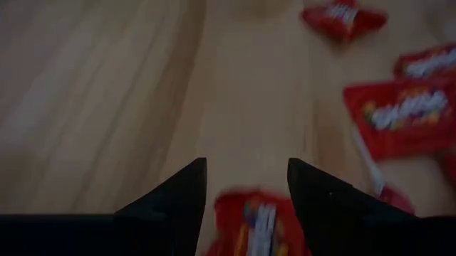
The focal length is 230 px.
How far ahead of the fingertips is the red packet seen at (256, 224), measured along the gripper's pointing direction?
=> I'd say 0.010 m.
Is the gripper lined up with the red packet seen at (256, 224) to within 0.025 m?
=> no
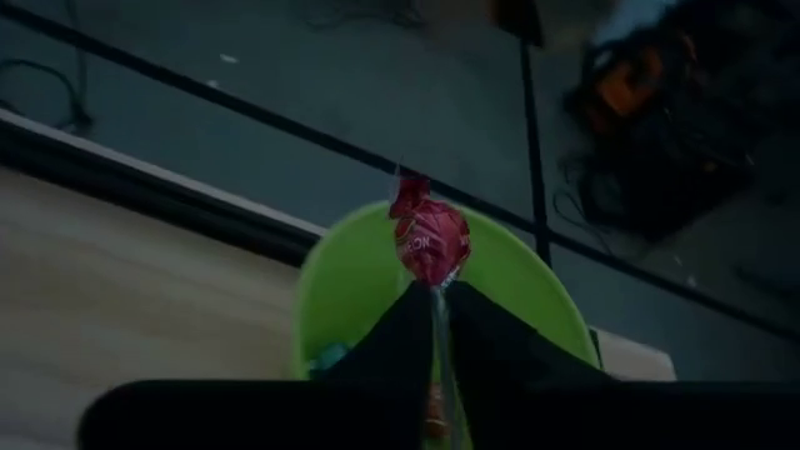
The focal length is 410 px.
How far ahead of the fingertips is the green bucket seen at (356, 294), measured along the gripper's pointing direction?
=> I'd say 0.099 m.
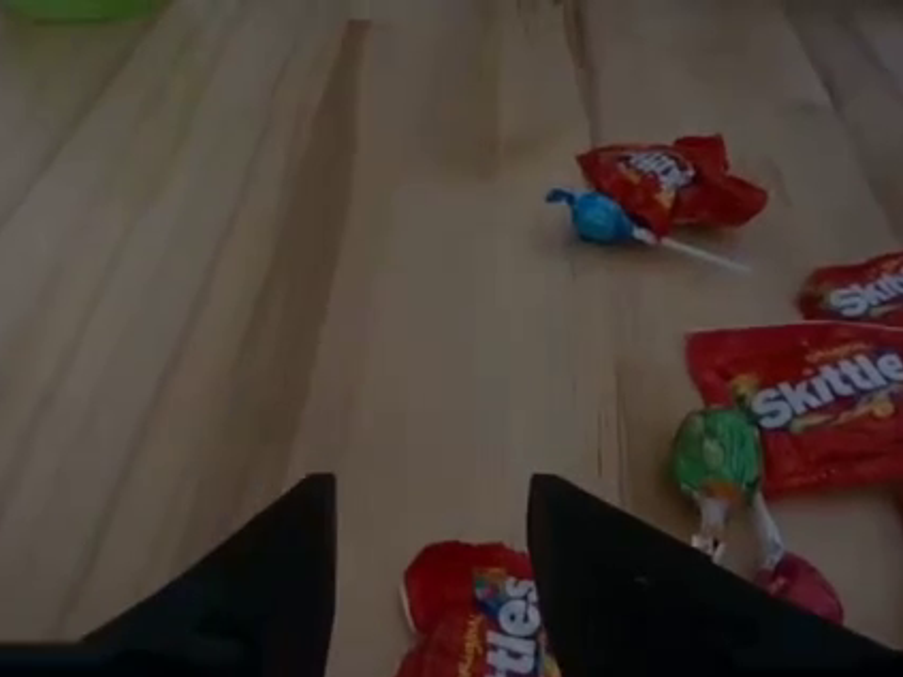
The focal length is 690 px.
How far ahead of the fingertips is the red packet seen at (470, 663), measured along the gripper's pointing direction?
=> I'd say 0.045 m.
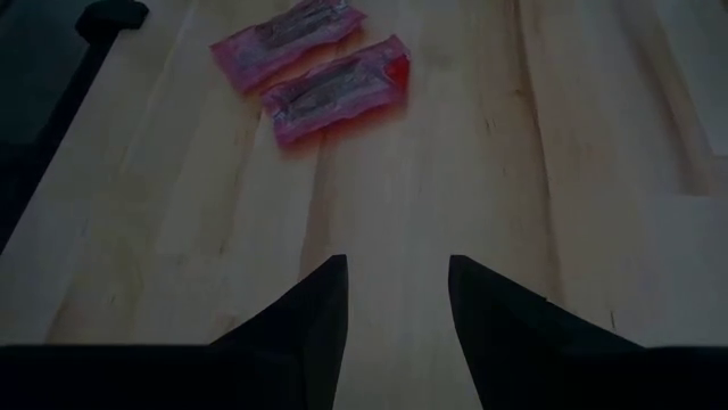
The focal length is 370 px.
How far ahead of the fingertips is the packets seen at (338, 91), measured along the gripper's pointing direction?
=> I'd say 0.167 m.
